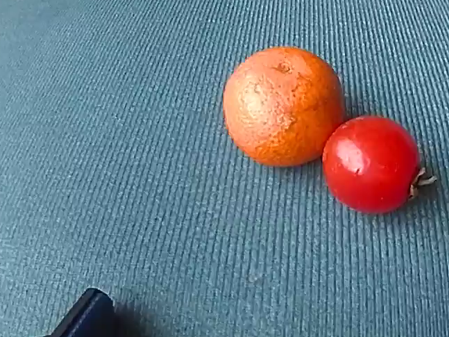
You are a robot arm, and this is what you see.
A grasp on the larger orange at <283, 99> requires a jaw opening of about 1.4 inches.
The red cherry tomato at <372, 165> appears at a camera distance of 4.5 inches.
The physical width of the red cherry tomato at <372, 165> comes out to 1.1 inches.
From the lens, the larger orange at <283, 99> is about 4.8 inches away.
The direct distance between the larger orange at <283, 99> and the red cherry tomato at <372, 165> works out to 1.3 inches.
